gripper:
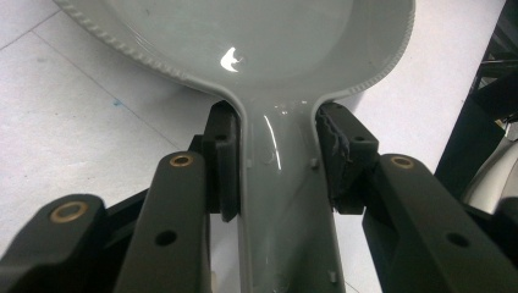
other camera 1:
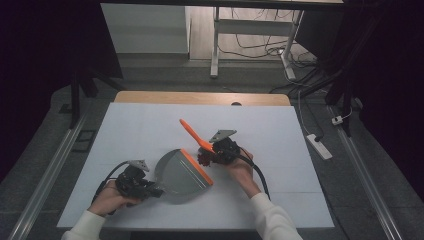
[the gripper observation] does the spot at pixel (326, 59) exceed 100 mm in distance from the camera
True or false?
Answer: True
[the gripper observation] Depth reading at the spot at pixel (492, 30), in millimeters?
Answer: 216 mm
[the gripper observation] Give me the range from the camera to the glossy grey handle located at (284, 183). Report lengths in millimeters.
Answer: 88 mm
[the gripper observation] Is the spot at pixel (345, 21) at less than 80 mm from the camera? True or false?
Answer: False
